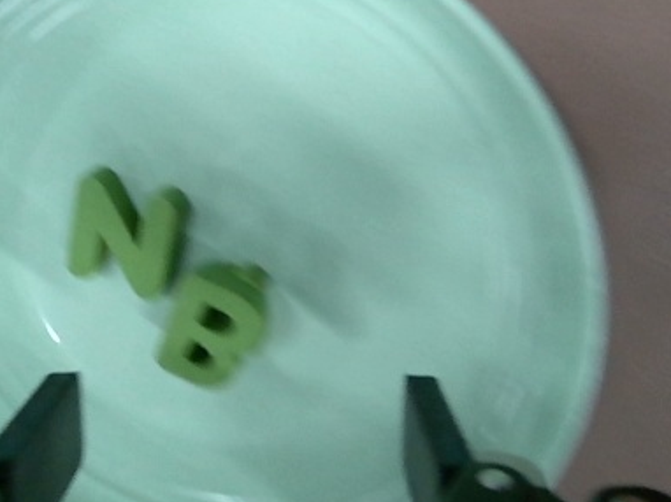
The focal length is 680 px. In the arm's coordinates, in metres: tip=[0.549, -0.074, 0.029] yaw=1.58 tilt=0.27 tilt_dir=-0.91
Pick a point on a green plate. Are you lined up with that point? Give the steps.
Green plate: at (216, 41)
Going straight down, the gripper lands at: (272, 353)
Error right in the picture ≈ -0.011 m
Error up in the picture ≈ 0.089 m
Picture right, in the arm's axes = (cos(yaw), sin(yaw)) = (cos(1.58), sin(1.58)) = (-0.009, 1.000)
Picture up, in the arm's axes = (-sin(yaw), cos(yaw)) = (-1.000, -0.009)
Move = error right × picture right + error up × picture up = -0.011 × (-0.009, 1.000) + 0.089 × (-1.000, -0.009) = (-0.089, -0.012) m
Target = tip + move = (0.549, -0.074) + (-0.089, -0.012) = (0.460, -0.086) m
Length of the move = √((-0.089)² + (-0.012)²) = 0.090 m
Lined up (within 0.02 m)? 0.090 ≥ 0.02, so no
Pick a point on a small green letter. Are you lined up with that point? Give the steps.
Small green letter: at (216, 325)
Going straight down, the gripper lands at: (272, 353)
Error right in the picture ≈ -0.011 m
Error up in the picture ≈ 0.016 m
Picture right, in the arm's axes = (cos(yaw), sin(yaw)) = (cos(1.58), sin(1.58)) = (-0.009, 1.000)
Picture up, in the arm's axes = (-sin(yaw), cos(yaw)) = (-1.000, -0.009)
Move = error right × picture right + error up × picture up = -0.011 × (-0.009, 1.000) + 0.016 × (-1.000, -0.009) = (-0.016, -0.011) m
Target = tip + move = (0.549, -0.074) + (-0.016, -0.011) = (0.533, -0.085) m
Length of the move = √((-0.016)² + (-0.011)²) = 0.019 m
Lined up (within 0.02 m)? 0.019 < 0.02, so yes
